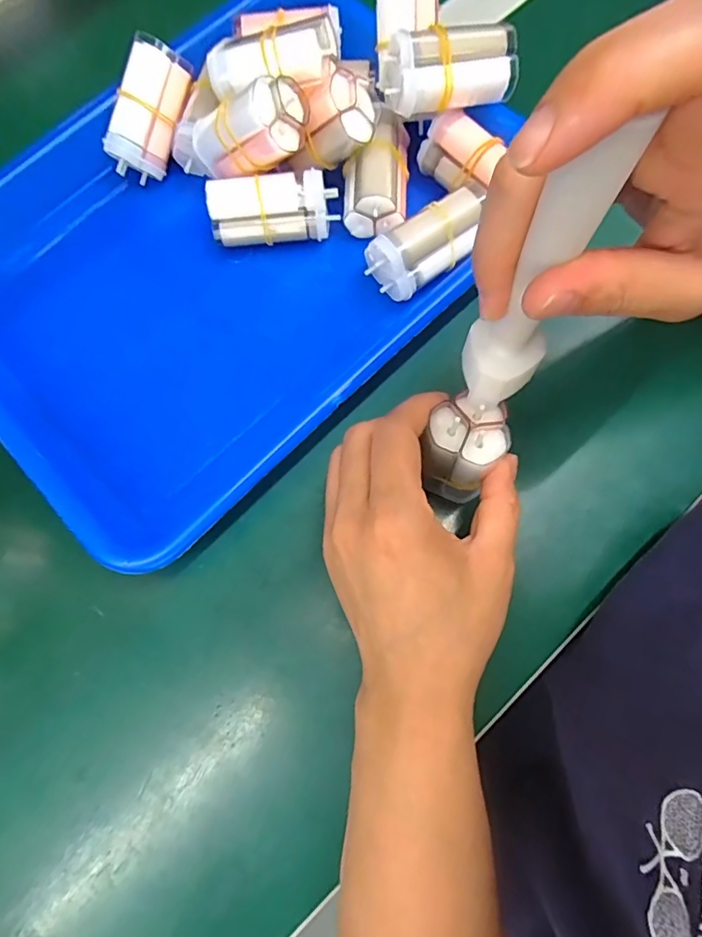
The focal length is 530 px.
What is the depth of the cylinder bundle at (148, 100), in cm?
30.8
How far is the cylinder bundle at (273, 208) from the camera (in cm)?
30.2
